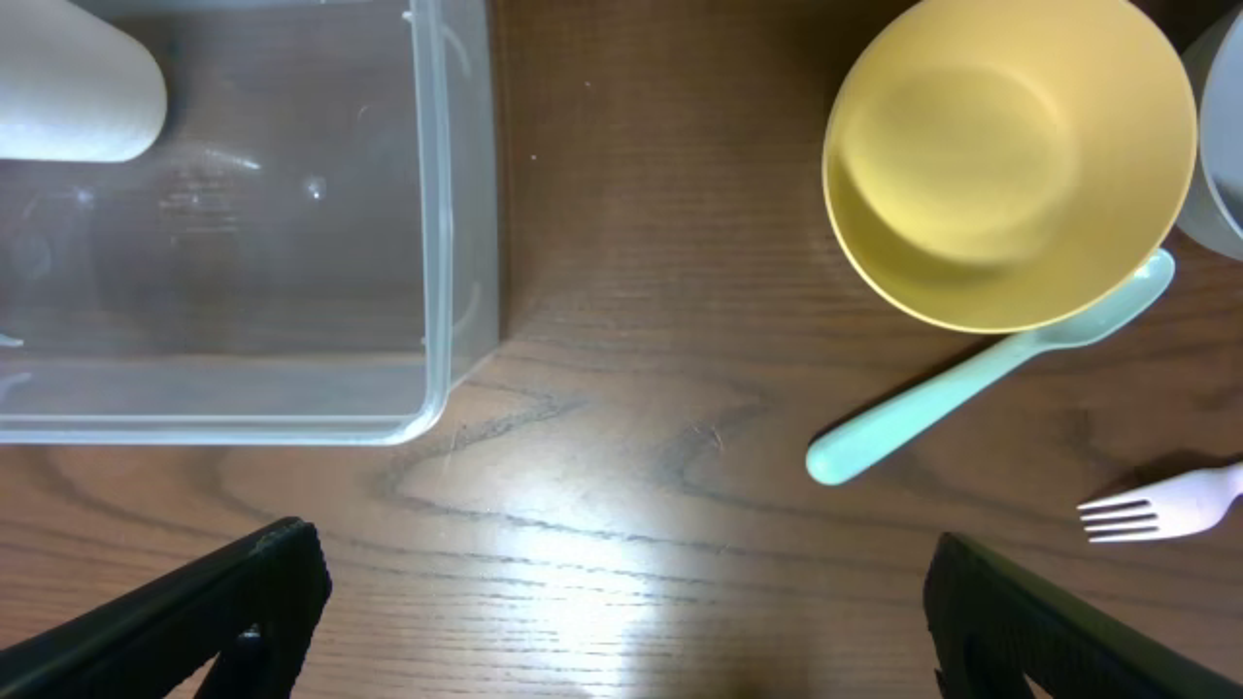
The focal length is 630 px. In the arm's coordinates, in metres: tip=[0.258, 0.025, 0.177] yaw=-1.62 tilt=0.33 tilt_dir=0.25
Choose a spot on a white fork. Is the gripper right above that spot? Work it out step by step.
White fork: at (1166, 509)
Going straight down, the gripper lands at: (661, 378)
Error right in the picture ≈ 0.209 m
Error up in the picture ≈ -0.050 m
Picture right, in the arm's axes = (cos(yaw), sin(yaw)) = (cos(-1.62), sin(-1.62)) = (-0.049, -0.999)
Picture up, in the arm's axes = (-sin(yaw), cos(yaw)) = (0.999, -0.049)
Move = error right · picture right + error up · picture up = 0.209 · (-0.049, -0.999) + (-0.050) · (0.999, -0.049) = (-0.060, -0.206) m
Goal = tip + move = (0.258, 0.025) + (-0.060, -0.206) = (0.198, -0.181) m
Distance to move = √((-0.060)² + (-0.206)²) = 0.215 m
Lined up (within 0.02 m)? 0.215 ≥ 0.02, so no
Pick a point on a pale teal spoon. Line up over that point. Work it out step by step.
Pale teal spoon: at (972, 379)
Going straight down, the gripper lands at: (661, 378)
Error right in the picture ≈ 0.130 m
Error up in the picture ≈ 0.003 m
Picture right, in the arm's axes = (cos(yaw), sin(yaw)) = (cos(-1.62), sin(-1.62)) = (-0.049, -0.999)
Picture up, in the arm's axes = (-sin(yaw), cos(yaw)) = (0.999, -0.049)
Move = error right · picture right + error up · picture up = 0.130 · (-0.049, -0.999) + 0.003 · (0.999, -0.049) = (-0.003, -0.130) m
Goal = tip + move = (0.258, 0.025) + (-0.003, -0.130) = (0.255, -0.105) m
Distance to move = √((-0.003)² + (-0.130)²) = 0.130 m
Lined up already (within 0.02 m)? 0.130 ≥ 0.02, so no
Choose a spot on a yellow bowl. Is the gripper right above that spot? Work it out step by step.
Yellow bowl: at (1007, 158)
Going straight down, the gripper lands at: (661, 378)
Error right in the picture ≈ 0.138 m
Error up in the picture ≈ 0.093 m
Picture right, in the arm's axes = (cos(yaw), sin(yaw)) = (cos(-1.62), sin(-1.62)) = (-0.049, -0.999)
Picture up, in the arm's axes = (-sin(yaw), cos(yaw)) = (0.999, -0.049)
Move = error right · picture right + error up · picture up = 0.138 · (-0.049, -0.999) + 0.093 · (0.999, -0.049) = (0.086, -0.142) m
Goal = tip + move = (0.258, 0.025) + (0.086, -0.142) = (0.344, -0.117) m
Distance to move = √(0.086² + (-0.142)²) = 0.166 m
Lined up (within 0.02 m)? 0.166 ≥ 0.02, so no
